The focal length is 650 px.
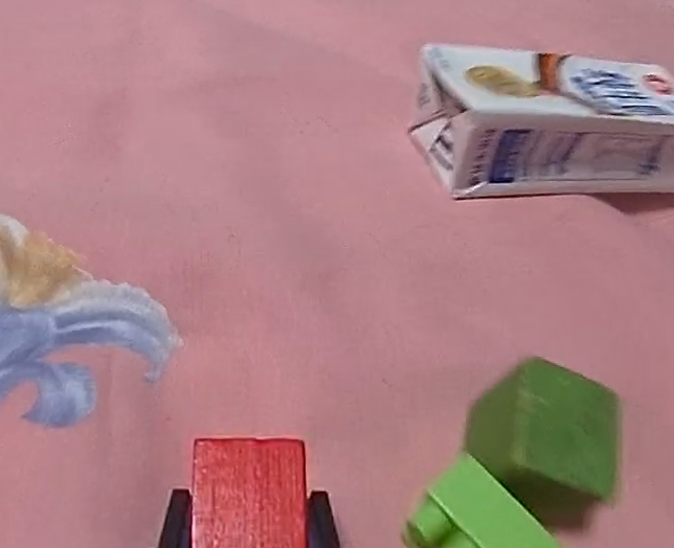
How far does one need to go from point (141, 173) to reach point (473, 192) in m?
0.111

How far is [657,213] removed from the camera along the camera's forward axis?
24.2 cm

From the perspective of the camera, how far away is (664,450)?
0.547ft

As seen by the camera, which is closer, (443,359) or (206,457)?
(206,457)

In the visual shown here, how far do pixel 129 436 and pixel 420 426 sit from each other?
0.071 metres

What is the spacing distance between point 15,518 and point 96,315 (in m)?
0.057

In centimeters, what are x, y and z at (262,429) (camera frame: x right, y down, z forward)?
(-1.7, 3.7, 14.7)

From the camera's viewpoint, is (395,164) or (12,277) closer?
(12,277)

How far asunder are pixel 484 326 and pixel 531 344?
1.5cm

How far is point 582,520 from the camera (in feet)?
0.486

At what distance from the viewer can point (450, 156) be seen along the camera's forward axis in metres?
0.216

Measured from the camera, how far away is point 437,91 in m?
0.217

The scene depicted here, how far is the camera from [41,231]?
171 millimetres

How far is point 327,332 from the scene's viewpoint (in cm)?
17.0

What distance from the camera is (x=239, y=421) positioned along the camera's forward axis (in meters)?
0.147

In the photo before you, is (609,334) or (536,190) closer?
(609,334)

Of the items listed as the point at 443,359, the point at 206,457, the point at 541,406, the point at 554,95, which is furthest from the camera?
the point at 554,95

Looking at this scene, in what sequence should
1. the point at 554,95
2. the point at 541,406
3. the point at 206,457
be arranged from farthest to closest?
the point at 554,95, the point at 541,406, the point at 206,457

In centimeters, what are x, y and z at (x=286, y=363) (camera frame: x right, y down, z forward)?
(-1.3, 2.3, 16.1)

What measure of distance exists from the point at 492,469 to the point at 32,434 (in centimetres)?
10.6

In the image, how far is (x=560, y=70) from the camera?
230 millimetres

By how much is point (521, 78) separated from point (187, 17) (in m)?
0.155

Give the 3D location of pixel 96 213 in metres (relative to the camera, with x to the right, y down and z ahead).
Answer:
(-0.071, -0.019, 0.182)
